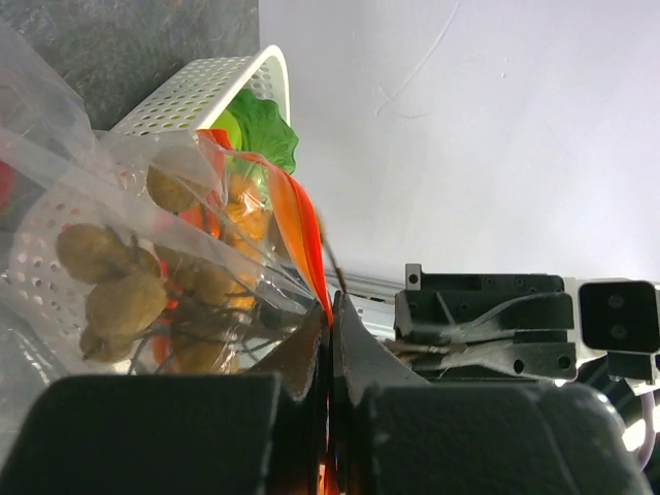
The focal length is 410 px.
Prompt: What's the range from the camera to pixel [615, 102]?
(A) 252.2 cm
(B) 59.7 cm
(C) 29.1 cm
(D) 122.7 cm
Response: (B)

Prompt: Please tell me whether pixel [487, 305] or pixel [306, 98] is farther from the camera.
(A) pixel [306, 98]
(B) pixel [487, 305]
Response: (A)

Prompt: How far into the scene is pixel [470, 317], counting from the camera?
(A) 23.6 cm
(B) 13.9 cm
(C) 8.2 cm
Response: (A)

